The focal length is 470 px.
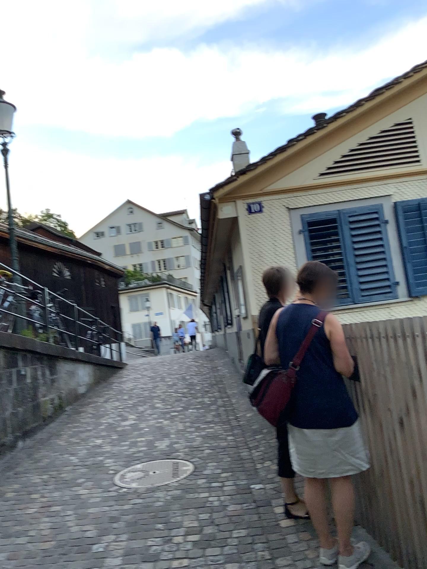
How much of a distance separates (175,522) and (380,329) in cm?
200

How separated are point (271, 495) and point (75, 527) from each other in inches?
55.2

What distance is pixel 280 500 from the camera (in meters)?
3.36

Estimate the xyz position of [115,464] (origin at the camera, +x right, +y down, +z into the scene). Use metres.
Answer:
(-0.92, 1.77, 4.49)

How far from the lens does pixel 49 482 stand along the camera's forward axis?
4.14 m

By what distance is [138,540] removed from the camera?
9.78ft

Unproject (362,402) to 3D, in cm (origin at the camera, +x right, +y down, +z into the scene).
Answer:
(78, 64, 245)

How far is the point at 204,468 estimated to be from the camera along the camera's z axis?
4.19 meters

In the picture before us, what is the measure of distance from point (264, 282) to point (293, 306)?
1.70 feet

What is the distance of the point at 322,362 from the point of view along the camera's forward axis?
2498 millimetres

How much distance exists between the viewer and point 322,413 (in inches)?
97.1

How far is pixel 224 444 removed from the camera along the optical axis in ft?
16.0

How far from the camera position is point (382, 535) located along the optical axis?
8.01ft

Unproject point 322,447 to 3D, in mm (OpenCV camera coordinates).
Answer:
(570, 873, 2451)

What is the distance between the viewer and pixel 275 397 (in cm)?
249

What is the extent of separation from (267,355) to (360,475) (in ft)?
2.74
